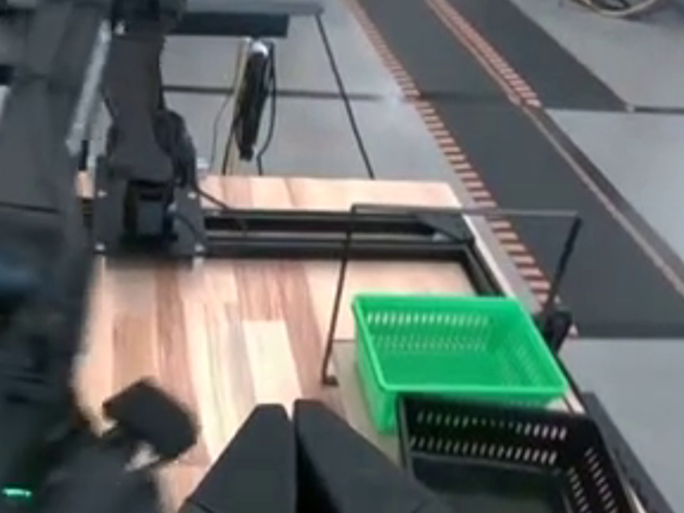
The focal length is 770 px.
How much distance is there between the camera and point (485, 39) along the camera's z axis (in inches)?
173.24

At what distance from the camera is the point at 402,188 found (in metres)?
1.074

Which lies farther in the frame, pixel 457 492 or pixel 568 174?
pixel 568 174

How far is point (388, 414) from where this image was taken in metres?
0.617

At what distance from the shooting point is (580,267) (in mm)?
2682

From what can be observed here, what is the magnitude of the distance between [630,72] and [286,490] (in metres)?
4.528

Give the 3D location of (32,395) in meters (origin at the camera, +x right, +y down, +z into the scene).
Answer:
(-0.145, 0.065, 0.338)

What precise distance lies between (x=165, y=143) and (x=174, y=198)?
75 mm

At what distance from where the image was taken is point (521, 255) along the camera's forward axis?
2.683m

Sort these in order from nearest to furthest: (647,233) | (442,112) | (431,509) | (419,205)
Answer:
(431,509)
(419,205)
(647,233)
(442,112)

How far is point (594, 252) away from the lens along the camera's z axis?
278.4cm

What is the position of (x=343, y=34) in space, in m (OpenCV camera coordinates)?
(-0.014, -1.164, 4.160)

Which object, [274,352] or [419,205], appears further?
[419,205]

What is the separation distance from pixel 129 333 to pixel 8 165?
41.0cm

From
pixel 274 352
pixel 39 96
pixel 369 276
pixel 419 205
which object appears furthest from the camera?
pixel 419 205

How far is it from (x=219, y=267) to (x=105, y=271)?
12.8cm

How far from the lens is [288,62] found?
3.737 m

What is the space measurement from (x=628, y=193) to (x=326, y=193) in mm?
2432

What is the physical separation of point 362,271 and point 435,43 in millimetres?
3578

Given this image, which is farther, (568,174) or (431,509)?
(568,174)

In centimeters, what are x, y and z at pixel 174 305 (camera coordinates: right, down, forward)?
(-17.7, 5.1, 79.0)

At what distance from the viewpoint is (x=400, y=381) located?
69.6cm

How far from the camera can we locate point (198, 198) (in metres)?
0.881
